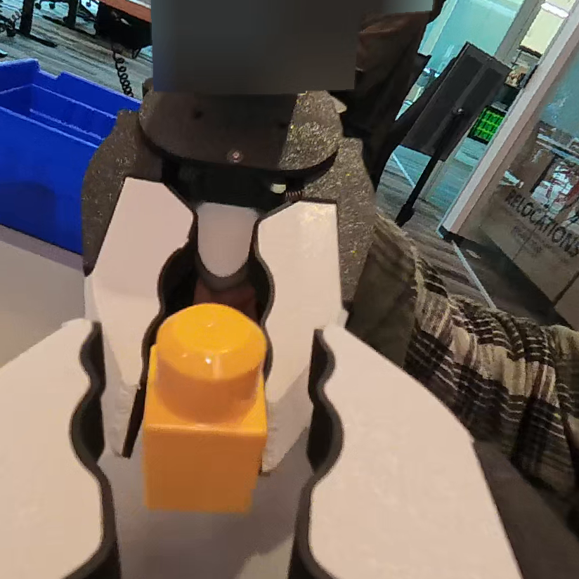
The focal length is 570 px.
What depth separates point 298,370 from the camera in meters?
0.16

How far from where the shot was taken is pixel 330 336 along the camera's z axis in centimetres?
12.1

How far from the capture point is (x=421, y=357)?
0.38 m

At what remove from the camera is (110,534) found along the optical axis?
0.07m

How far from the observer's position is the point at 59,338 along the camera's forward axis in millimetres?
108

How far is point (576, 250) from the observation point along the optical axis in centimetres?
363.6

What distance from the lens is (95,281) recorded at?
0.550ft
